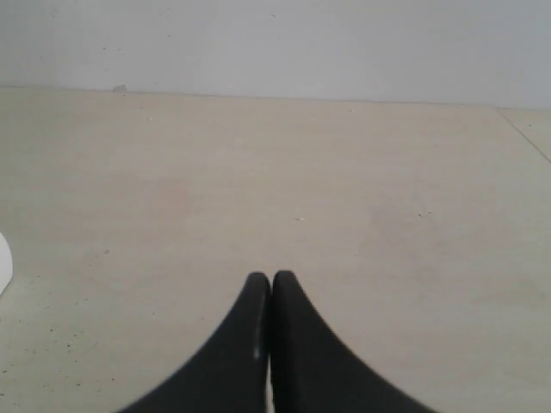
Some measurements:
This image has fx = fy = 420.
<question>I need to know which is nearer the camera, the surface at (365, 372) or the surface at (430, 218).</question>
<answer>That would be the surface at (365, 372).</answer>
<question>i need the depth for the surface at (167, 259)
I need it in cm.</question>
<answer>The depth is 37.9 cm.</answer>
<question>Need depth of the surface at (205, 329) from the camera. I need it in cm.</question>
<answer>Roughly 32.0 cm.</answer>
